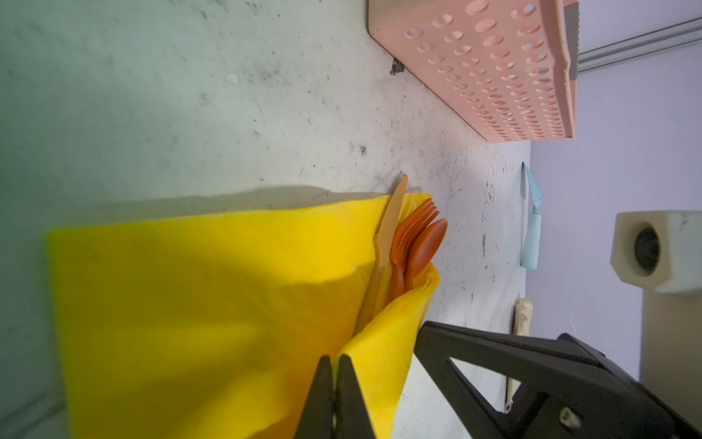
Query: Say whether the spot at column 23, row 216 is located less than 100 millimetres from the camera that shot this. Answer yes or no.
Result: yes
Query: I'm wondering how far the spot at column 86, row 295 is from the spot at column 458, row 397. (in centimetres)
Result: about 15.3 centimetres
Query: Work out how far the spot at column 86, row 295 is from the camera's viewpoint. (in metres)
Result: about 0.063 metres
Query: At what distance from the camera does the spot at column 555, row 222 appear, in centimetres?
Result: about 64.1 centimetres
